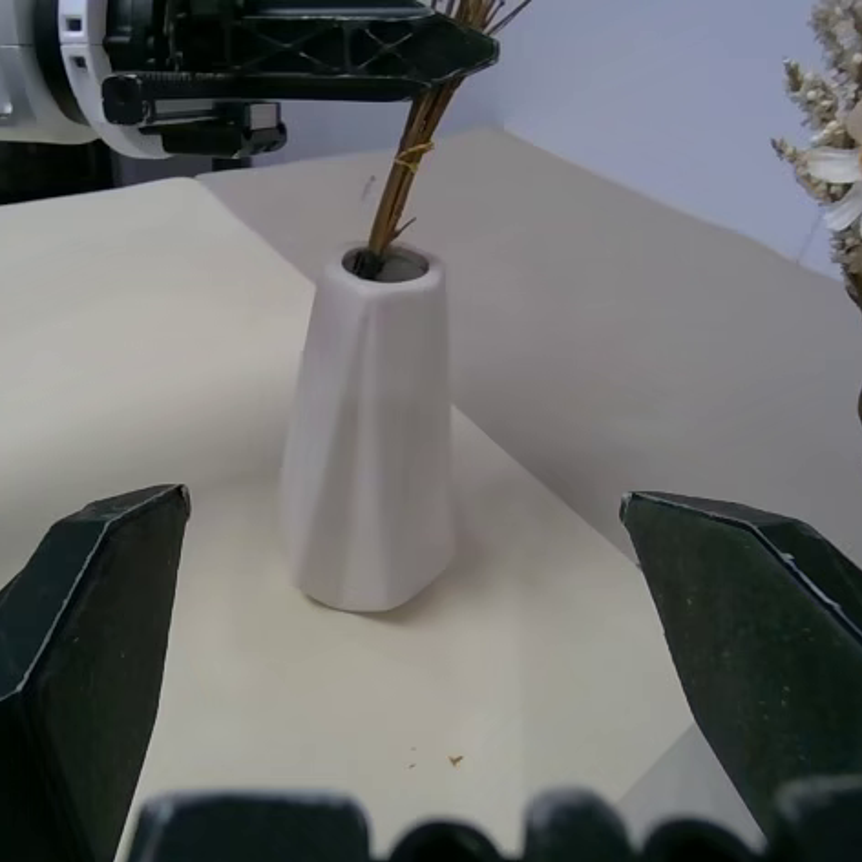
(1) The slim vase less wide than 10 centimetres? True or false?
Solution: True
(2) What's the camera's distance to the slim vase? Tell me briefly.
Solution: I'd estimate 28.0 centimetres.
